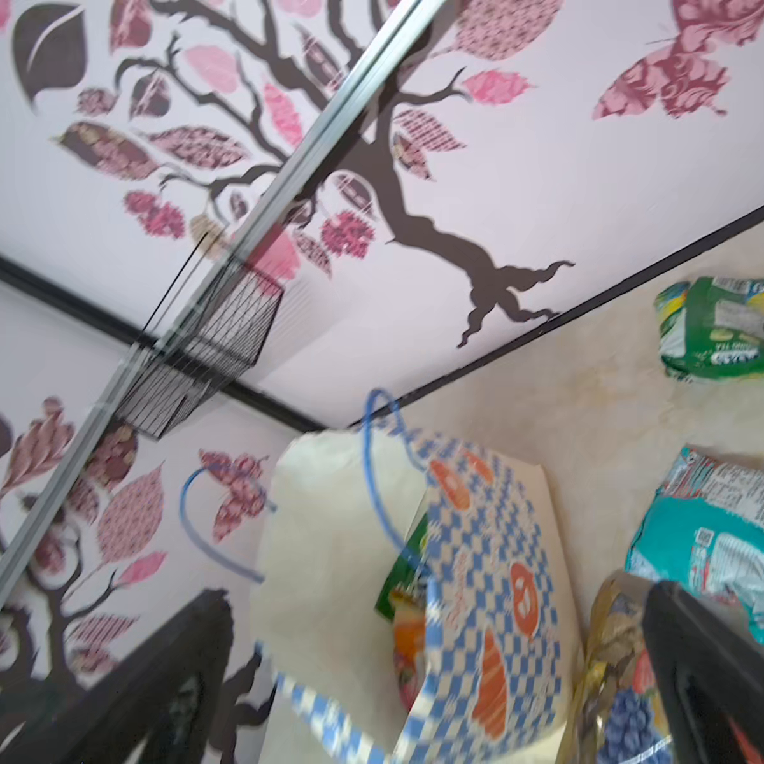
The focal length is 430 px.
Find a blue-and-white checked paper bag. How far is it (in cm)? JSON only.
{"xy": [502, 632], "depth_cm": 31.5}
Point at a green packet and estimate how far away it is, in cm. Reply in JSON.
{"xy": [715, 314], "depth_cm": 44.6}
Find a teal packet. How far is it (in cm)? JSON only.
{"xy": [753, 537], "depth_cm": 34.1}
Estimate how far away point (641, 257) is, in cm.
62.2
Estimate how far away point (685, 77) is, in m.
0.461
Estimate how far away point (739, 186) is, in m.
0.535
